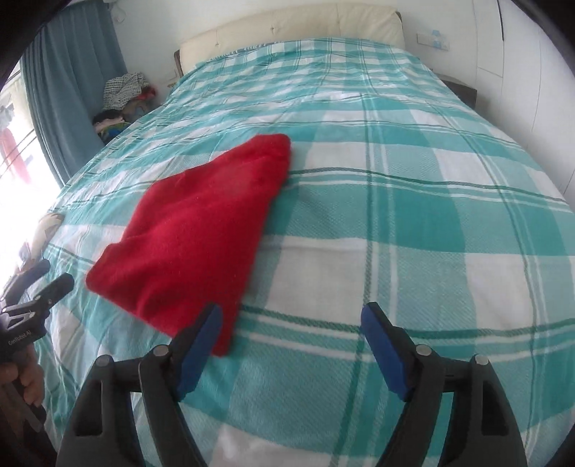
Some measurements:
### If I'm looking through this camera, how far away is the spot at pixel x=377, y=317? Tell me briefly.
It's 4 inches away.

### If I'm looking through this camera, how far away is the spot at pixel x=300, y=284? Tell me briefly.
It's 7 inches away.

### If I'm looking through this camera, how far away is the spot at pixel x=161, y=270? Tell me briefly.
It's 6 inches away.

### If I'm looking through this camera, how far away is the spot at pixel x=372, y=267? Tell me briefly.
It's 7 inches away.

### If I'm looking through this camera, how far away is the spot at pixel x=380, y=249? Tell me briefly.
It's 7 inches away.

### If I'm looking through this camera, how far away is the spot at pixel x=222, y=294? Tell me briefly.
It's 6 inches away.

